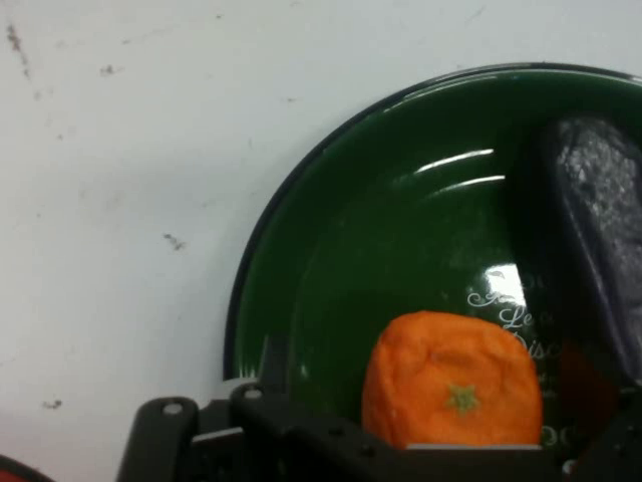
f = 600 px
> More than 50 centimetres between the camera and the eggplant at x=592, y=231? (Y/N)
N.
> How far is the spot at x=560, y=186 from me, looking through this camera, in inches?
It's 8.7 inches away.
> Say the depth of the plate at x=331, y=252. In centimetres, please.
25.1 centimetres or so.
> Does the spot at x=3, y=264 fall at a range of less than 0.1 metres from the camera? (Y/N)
N.
